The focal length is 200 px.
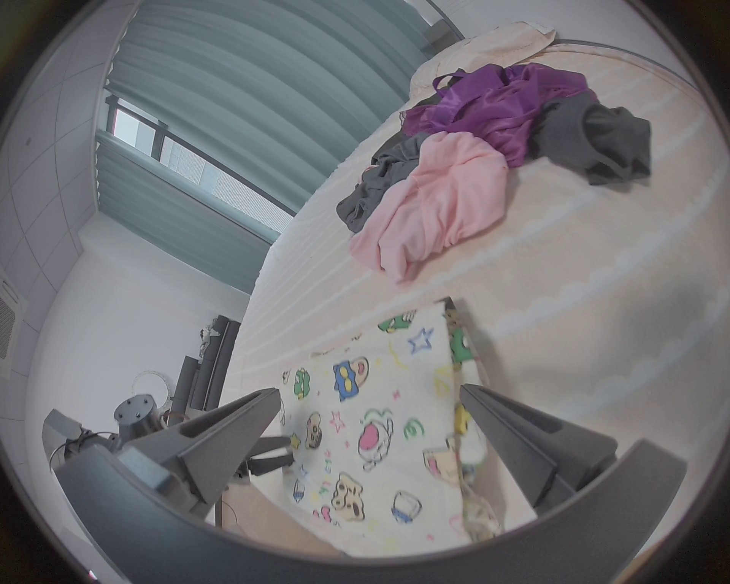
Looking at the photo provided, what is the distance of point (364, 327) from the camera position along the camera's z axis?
27.4 centimetres

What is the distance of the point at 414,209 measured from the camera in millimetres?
217

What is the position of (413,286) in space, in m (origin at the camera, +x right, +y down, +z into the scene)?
(0.062, -0.008, 0.241)

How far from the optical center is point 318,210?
2.794ft

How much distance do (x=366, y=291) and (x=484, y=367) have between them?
0.201 metres

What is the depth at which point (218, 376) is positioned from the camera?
188.1 cm

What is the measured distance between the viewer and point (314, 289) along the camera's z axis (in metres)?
0.462

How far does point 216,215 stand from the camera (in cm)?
158.9

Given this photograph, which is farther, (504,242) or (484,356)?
(504,242)

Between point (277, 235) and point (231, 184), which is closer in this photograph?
point (231, 184)

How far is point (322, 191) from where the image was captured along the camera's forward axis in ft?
3.326

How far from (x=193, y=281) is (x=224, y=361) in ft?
3.679

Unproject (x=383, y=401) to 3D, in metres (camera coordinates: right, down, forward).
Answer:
(0.016, 0.091, 0.152)

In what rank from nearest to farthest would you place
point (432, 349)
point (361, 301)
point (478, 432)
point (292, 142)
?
point (478, 432) < point (432, 349) < point (361, 301) < point (292, 142)

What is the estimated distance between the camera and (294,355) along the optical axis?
0.395m

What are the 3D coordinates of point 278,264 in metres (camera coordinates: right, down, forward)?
(-0.445, -0.147, 0.968)

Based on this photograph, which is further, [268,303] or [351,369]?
[268,303]

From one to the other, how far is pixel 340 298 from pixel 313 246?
0.340 m

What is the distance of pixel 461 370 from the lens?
124mm

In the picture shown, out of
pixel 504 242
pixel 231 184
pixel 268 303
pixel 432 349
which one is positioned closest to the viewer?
pixel 432 349

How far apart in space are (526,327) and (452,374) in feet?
0.246

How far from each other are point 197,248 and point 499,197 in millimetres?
2806

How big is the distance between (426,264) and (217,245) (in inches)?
97.43
